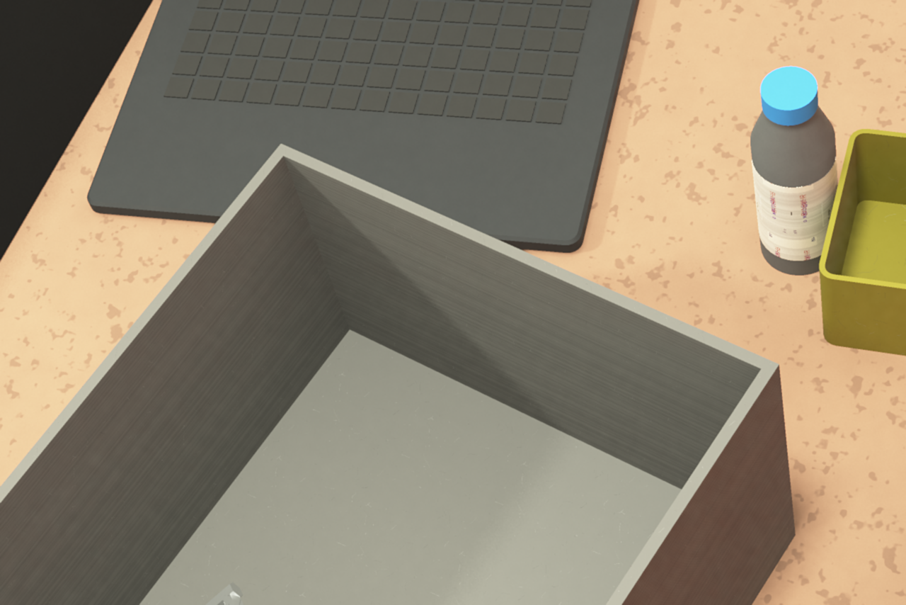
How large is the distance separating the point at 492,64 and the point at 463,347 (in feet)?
0.780

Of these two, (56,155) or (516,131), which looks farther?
(56,155)

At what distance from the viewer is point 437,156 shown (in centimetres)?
134.2

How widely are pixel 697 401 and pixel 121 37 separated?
0.724 m

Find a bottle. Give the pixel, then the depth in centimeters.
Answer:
(793, 171), 118.1 centimeters

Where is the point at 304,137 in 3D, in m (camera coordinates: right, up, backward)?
(-0.093, 0.104, -1.369)

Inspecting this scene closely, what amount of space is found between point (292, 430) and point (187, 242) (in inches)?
6.42

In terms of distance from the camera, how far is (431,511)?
1212 millimetres

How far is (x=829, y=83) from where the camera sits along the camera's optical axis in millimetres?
1337

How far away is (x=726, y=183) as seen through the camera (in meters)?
1.307

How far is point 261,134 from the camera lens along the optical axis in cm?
137.7

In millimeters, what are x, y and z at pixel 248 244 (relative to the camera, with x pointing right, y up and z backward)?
(-109, 31, -1160)

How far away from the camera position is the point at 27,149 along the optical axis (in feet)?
5.165

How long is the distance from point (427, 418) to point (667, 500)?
5.86 inches

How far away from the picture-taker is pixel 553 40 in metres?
1.379

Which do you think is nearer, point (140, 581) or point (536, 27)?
point (140, 581)

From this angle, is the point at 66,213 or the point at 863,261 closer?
the point at 863,261

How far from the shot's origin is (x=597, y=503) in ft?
3.926
